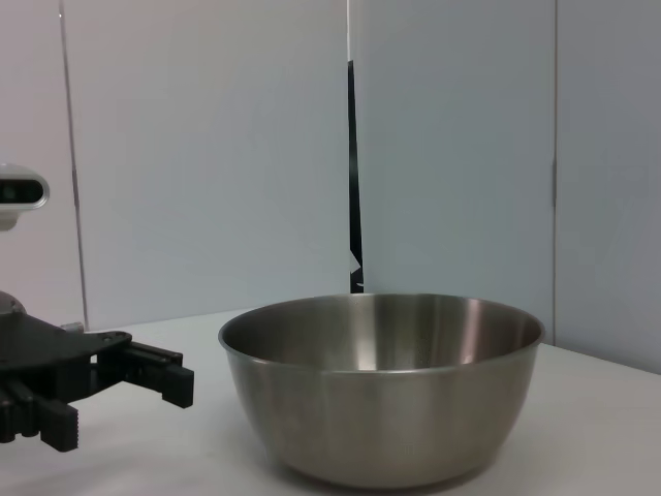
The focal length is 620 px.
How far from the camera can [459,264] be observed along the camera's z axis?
2.819ft

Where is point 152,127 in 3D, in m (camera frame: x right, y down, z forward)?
(-0.258, -0.170, 0.877)

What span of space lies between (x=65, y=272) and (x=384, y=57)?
1.795 feet

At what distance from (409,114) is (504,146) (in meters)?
0.190

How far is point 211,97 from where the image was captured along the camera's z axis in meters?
0.912

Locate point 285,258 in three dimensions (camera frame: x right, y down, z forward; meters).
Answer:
(-0.084, 0.015, 1.004)

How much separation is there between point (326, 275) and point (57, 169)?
43.8 centimetres

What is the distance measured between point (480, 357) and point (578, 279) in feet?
0.784

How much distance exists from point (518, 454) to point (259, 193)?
0.611 m

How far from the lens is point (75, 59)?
0.821 metres

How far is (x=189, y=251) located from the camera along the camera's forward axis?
926mm

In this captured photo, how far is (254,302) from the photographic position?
3.242 feet

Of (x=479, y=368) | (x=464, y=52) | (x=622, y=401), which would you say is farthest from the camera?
(x=464, y=52)

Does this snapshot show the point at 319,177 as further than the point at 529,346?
Yes

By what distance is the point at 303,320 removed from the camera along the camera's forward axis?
0.566 m

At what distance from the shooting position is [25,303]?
0.832 m

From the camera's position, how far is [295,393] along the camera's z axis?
15.24 inches

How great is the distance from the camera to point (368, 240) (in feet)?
3.433

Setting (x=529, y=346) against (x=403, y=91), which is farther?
(x=403, y=91)

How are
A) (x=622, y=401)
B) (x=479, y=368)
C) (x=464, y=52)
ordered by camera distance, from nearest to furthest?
1. (x=479, y=368)
2. (x=622, y=401)
3. (x=464, y=52)

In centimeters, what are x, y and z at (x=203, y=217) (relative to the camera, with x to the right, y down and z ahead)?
(-19.8, -4.7, 92.9)

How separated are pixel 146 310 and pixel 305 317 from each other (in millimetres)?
424

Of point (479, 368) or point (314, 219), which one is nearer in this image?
point (479, 368)
